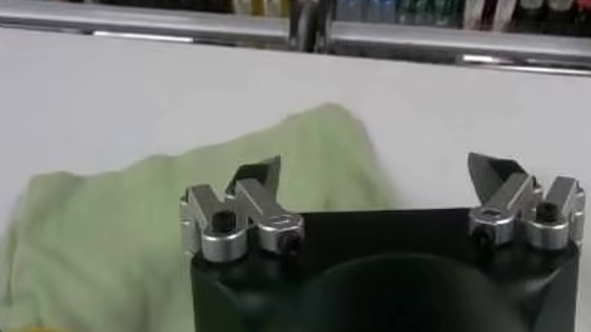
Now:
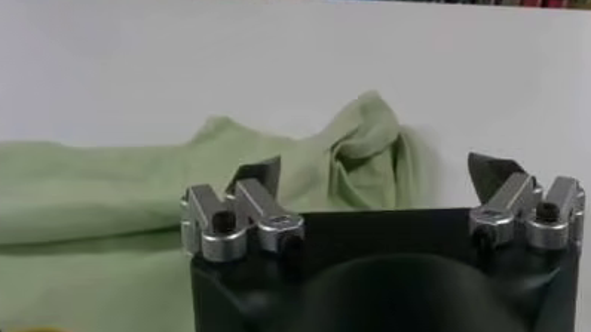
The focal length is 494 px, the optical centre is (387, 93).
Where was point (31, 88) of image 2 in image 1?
out of view
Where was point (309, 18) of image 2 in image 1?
[329, 117]
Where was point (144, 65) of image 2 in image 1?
out of view
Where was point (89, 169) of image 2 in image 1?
out of view
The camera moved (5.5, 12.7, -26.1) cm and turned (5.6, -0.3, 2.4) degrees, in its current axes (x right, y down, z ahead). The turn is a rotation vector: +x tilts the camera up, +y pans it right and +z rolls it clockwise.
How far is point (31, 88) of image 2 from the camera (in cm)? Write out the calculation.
In image 1: out of view, so can't triangulate
Depth by eye ~ 39.2 cm
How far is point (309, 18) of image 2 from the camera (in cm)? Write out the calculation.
In image 1: (329, 117)
Lens distortion: small
With the camera's turn undone = (329, 117) rotated by (-5.6, 0.3, -2.4) degrees = (333, 168)
Parallax in y = 168 - 18 = 150 px
Pixels from centre = 168 - 93 = 75 px
Depth = (focal length * move down - pixels from centre * move ahead) / parallax = (494 * 12.7 - 75 * (-26.1)) / 150 = (6273.8 - (-1957.5)) / 150 = 8231.3 / 150 = 54.9 cm
